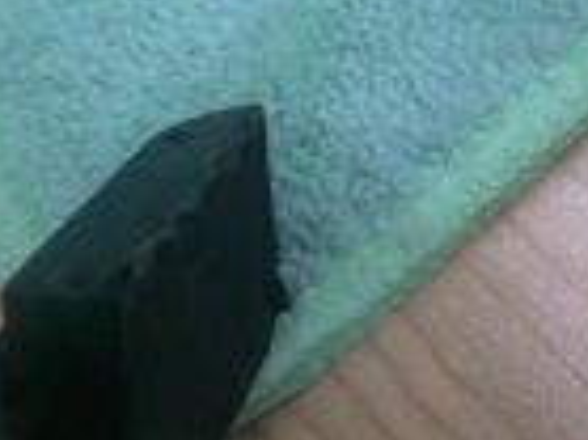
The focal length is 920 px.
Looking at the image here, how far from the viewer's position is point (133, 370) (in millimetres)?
69

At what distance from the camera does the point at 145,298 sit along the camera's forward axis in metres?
0.070

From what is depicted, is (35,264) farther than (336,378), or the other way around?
(336,378)

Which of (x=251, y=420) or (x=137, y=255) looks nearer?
(x=137, y=255)

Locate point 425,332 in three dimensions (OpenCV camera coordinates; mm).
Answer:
(15, 13, 105)

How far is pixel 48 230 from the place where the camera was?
4.28 inches

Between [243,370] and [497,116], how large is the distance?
4.3 cm

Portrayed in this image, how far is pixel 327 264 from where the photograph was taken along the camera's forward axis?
4.14 inches

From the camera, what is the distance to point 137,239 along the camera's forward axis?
7.2cm

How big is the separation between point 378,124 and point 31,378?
0.054 metres

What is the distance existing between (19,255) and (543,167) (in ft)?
0.198

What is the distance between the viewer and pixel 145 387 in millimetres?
71

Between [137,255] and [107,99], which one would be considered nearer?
[137,255]

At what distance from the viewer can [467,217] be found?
0.344ft

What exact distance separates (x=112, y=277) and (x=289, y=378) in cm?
4.1

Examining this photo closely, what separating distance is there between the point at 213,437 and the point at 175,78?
0.136 feet

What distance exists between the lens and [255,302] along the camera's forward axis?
0.291 feet

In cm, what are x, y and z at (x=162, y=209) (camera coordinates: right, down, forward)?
(-1.0, -0.1, 7.7)

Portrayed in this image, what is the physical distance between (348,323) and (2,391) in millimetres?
45

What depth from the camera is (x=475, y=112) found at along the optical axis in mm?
108

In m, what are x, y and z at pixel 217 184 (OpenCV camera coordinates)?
(-0.006, -0.003, 0.081)
